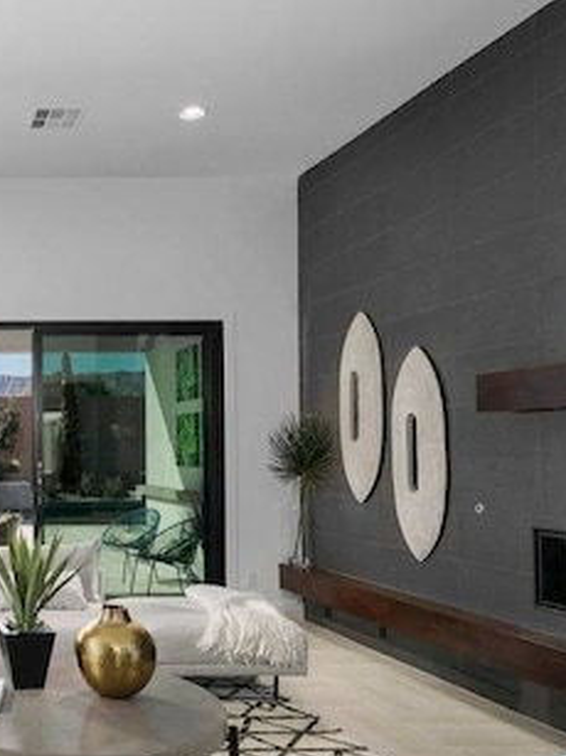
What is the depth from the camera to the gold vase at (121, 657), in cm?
335.5
